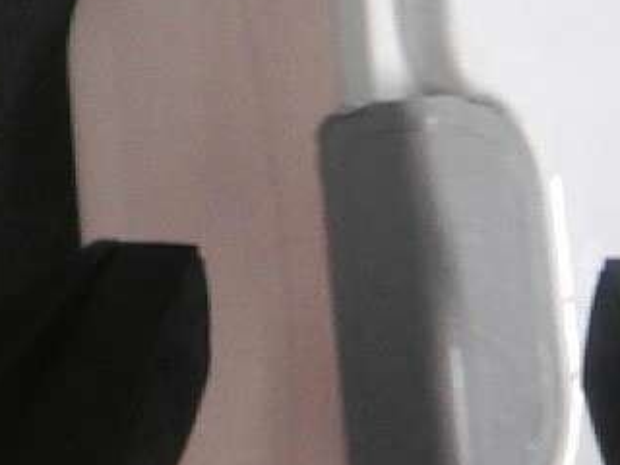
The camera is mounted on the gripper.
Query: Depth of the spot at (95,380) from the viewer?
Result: 0.093 m.
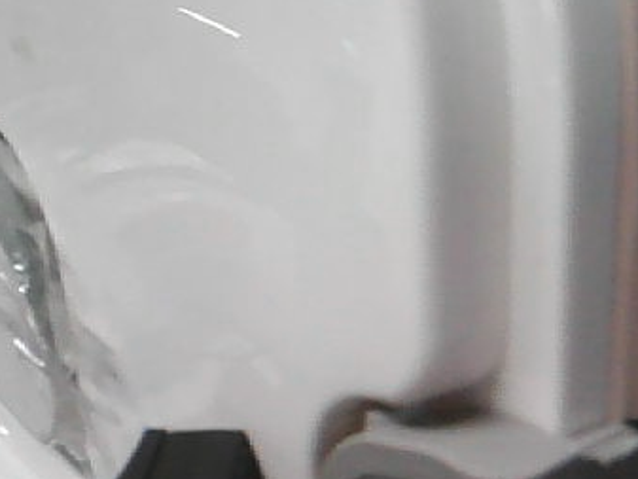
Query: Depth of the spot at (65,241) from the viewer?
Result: 0.150 m.
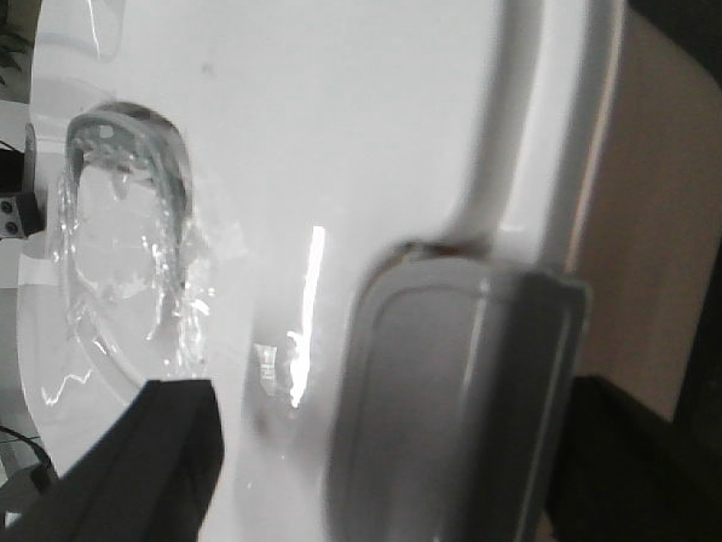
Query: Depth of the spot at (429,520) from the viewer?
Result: 0.089 m.
